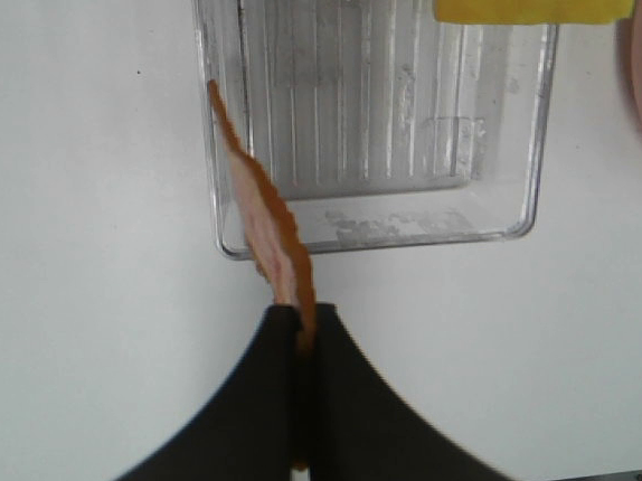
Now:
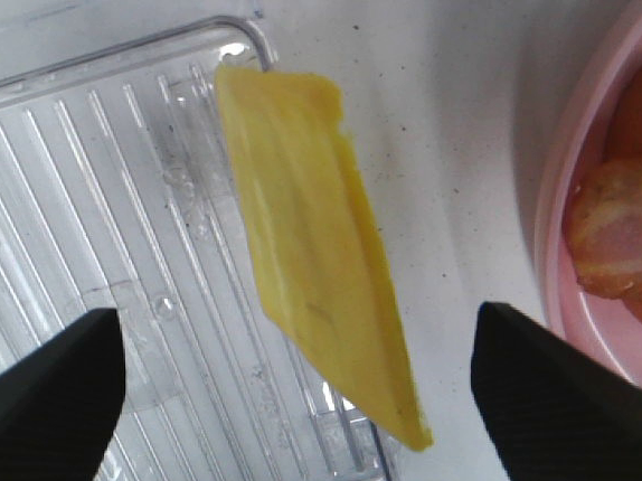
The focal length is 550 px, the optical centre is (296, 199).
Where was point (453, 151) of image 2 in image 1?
out of view
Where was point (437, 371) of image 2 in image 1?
[532, 98]
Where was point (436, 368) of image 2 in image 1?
[532, 95]
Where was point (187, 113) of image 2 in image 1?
out of view
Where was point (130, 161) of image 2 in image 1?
out of view
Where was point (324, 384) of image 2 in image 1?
[452, 91]
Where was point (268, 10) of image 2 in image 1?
out of view
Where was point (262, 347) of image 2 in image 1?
[417, 48]
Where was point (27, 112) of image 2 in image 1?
out of view
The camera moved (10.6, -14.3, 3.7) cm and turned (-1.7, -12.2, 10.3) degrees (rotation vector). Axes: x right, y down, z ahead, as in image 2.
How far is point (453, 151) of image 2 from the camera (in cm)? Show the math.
In image 1: out of view, so can't triangulate
Estimated depth: about 17.3 cm
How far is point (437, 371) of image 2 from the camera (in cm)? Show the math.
In image 1: (532, 98)
Lens distortion: small
With the camera's turn undone = (532, 98) rotated by (1.7, 12.2, -10.3) degrees = (661, 10)
Disparity in y = 10 - 371 = -361 px
Pixels from centre = 10 - 199 = -189 px
Depth = (focal length * move down - pixels from centre * move ahead) / disparity = (550 * (-14.3) - (-189) * 3.7) / (-361) = (-7865 - (-699.3)) / (-361) = -7165.7 / (-361) = 19.8 cm
